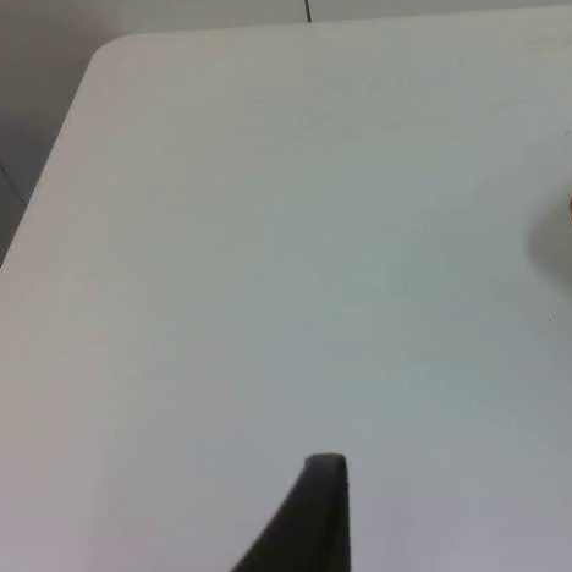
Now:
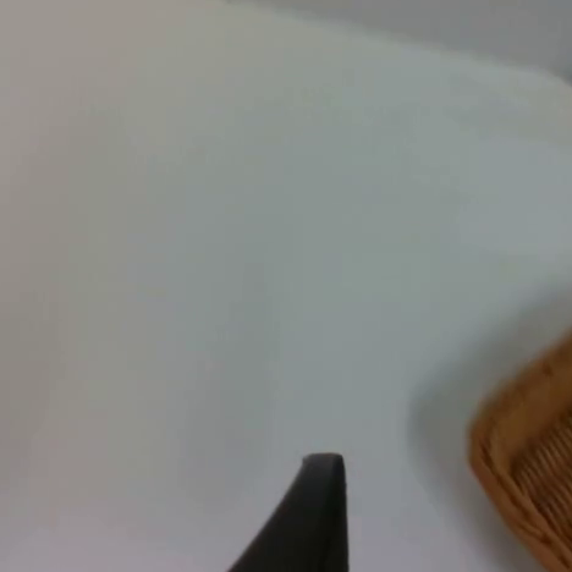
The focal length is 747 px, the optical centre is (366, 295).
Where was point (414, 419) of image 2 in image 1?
[529, 240]
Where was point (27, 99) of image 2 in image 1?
[182, 120]
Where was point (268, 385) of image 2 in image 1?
[403, 241]
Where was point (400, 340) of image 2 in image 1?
[502, 194]
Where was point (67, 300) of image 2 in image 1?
[240, 222]
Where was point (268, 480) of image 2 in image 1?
[420, 297]
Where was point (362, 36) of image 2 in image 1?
[417, 23]
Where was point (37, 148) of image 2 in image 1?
[196, 144]
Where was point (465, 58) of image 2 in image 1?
[504, 14]
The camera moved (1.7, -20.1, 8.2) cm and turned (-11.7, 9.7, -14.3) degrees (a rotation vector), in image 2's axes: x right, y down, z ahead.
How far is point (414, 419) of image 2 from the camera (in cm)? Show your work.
In image 1: (529, 240)
Lens distortion: small
With the camera's turn undone = (529, 240) rotated by (11.7, -9.7, 14.3) degrees = (432, 114)
Parallax in y = 114 - 419 = -305 px
Pixels from centre = 114 - 295 = -181 px
Depth = (focal length * move down - pixels from centre * move ahead) / parallax = (747 * (-20.1) - (-181) * 8.2) / (-305) = (-15014.7 - (-1484.2)) / (-305) = -13530.5 / (-305) = 44.4 cm
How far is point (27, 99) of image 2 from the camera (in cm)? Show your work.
In image 1: (182, 120)
Lens distortion: small
With the camera's turn undone = (182, 120) rotated by (11.7, -9.7, 14.3) degrees = (98, -130)
Parallax in y = -130 - 99 = -229 px
Pixels from centre = -130 - 295 = -425 px
Depth = (focal length * move down - pixels from centre * move ahead) / parallax = (747 * (-20.1) - (-425) * 8.2) / (-229) = (-15014.7 - (-3485)) / (-229) = -11529.7 / (-229) = 50.3 cm
